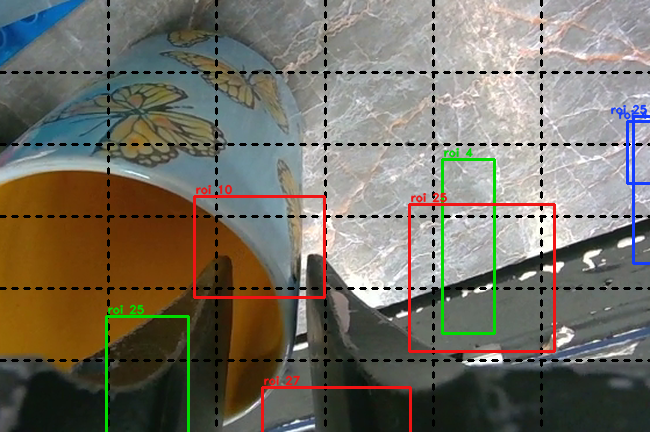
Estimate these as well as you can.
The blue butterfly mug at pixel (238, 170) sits 11 cm from the camera.
